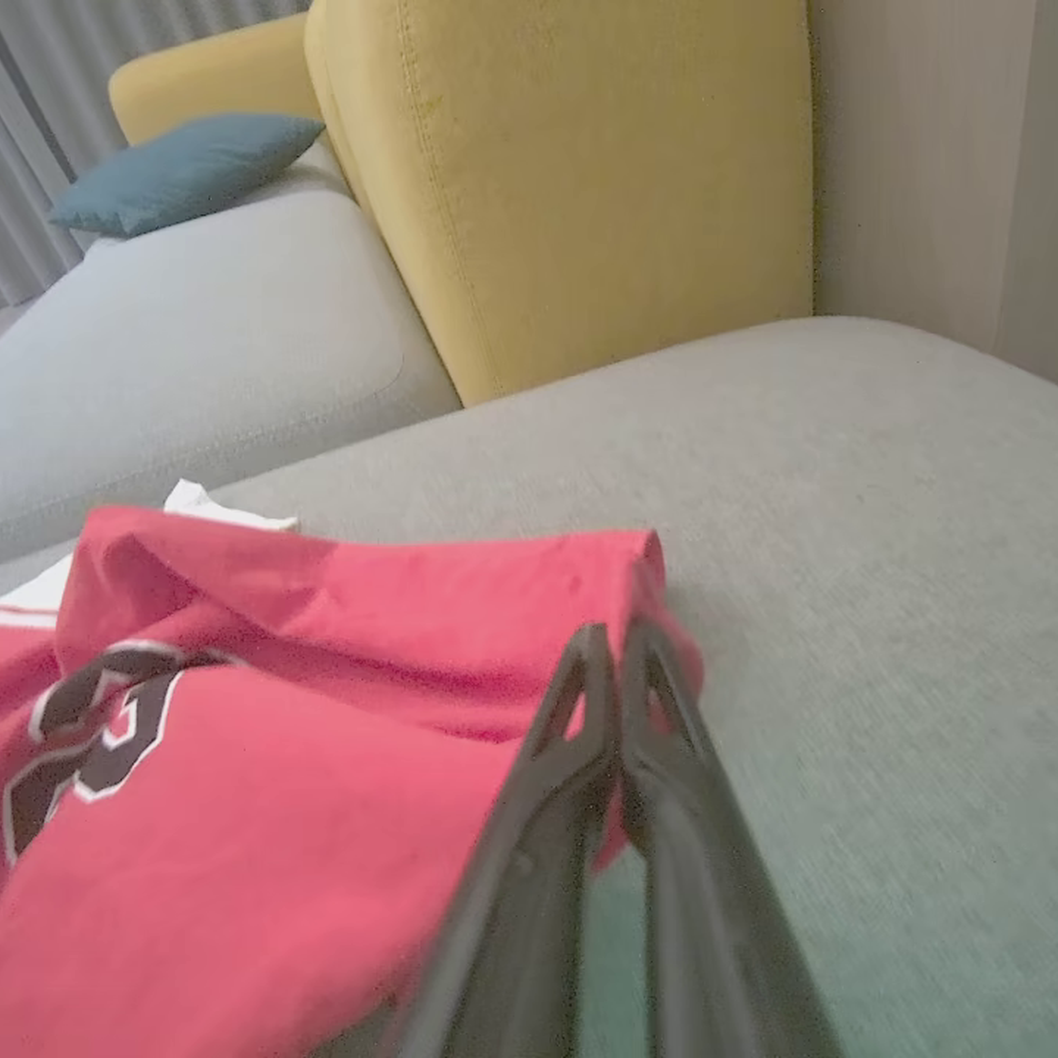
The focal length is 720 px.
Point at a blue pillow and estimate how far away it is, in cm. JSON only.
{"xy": [174, 178], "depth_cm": 136.7}
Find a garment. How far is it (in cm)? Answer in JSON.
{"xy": [96, 839], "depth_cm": 18.3}
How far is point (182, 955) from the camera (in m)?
0.153
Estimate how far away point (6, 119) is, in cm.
269.3
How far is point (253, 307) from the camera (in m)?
0.767
